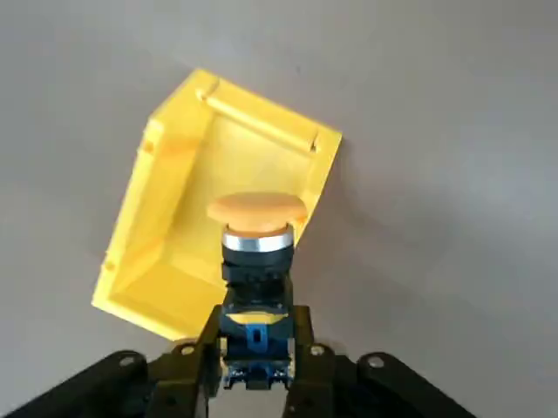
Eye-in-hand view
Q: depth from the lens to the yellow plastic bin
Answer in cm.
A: ~26.0 centimeters
